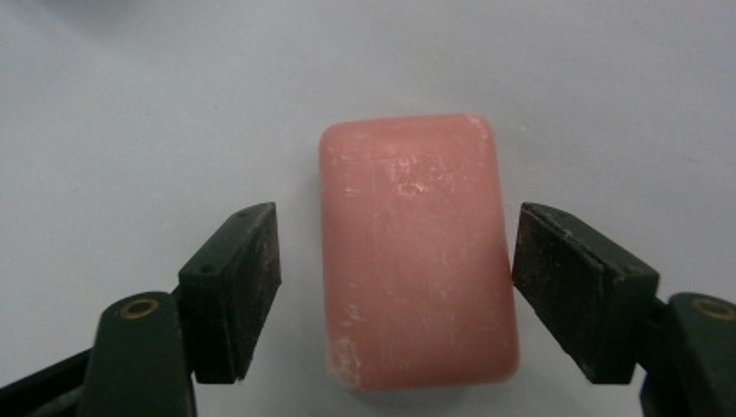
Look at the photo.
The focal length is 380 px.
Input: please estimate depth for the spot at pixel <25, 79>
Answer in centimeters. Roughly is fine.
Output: 15 centimeters.
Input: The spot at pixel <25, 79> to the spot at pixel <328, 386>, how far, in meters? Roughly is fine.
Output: 0.16 meters.
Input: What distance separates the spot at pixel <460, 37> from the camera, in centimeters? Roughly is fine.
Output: 14 centimeters.
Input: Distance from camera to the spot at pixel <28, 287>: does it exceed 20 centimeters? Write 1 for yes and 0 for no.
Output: 0
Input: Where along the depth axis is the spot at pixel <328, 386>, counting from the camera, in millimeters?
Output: 122 millimeters.
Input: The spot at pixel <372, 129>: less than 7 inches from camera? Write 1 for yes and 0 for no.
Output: 1
